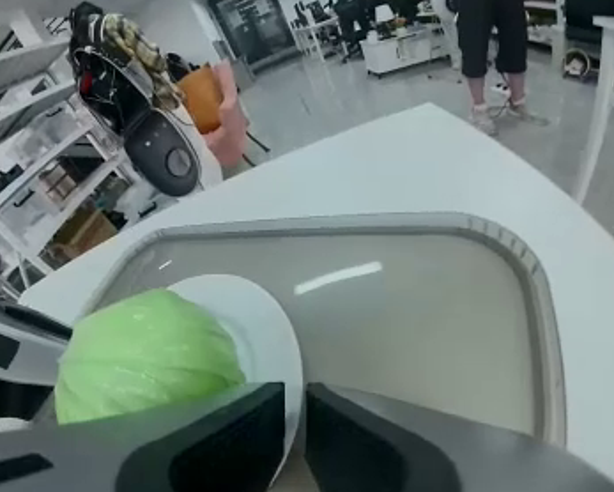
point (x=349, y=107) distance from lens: 256.8cm
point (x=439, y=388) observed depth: 10.1cm
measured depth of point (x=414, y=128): 25.9cm
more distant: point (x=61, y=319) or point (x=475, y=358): Point (x=61, y=319)
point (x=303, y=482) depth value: 9.3cm
